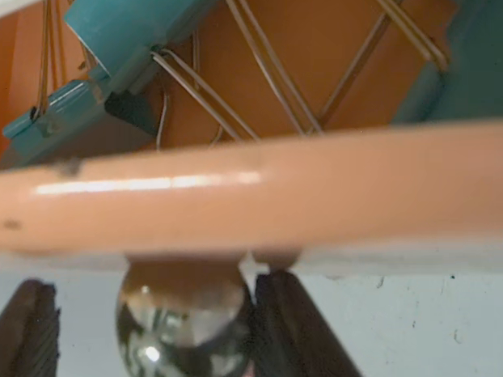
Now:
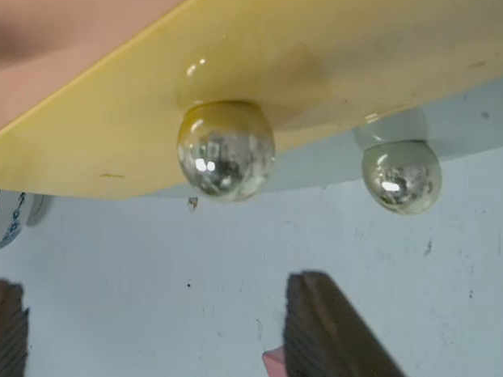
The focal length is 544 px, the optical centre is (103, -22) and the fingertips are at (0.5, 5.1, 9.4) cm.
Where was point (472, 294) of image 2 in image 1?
[415, 324]
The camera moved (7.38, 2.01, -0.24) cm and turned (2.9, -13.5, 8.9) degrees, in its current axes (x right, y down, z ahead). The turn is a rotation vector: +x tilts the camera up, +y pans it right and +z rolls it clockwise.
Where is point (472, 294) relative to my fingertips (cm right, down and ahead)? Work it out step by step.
In image 1: (415, 324)
Lens distortion: small
With the camera's turn undone = (415, 324) rotated by (-2.9, 13.5, -8.9) degrees = (704, 366)
Shift in x = 704 - 472 = 232 px
Pixels from centre = 704 - 103 = 601 px
Depth = (focal length * move right - pixels from centre * move ahead) / shift = (544 * 7.38 - 601 * (-0.24)) / 232 = (4014.72 - (-144.24)) / 232 = 4158.96 / 232 = 17.9 cm
Right of the camera: about 12.1 cm
Down from the camera: about 9.7 cm
From the fingertips = (right, down, depth) - fingertips = (12.1, 9.7, 17.9) - (0.5, 5.1, 9.4) = (11.6, 4.6, 8.5) cm
Between the fingers? no
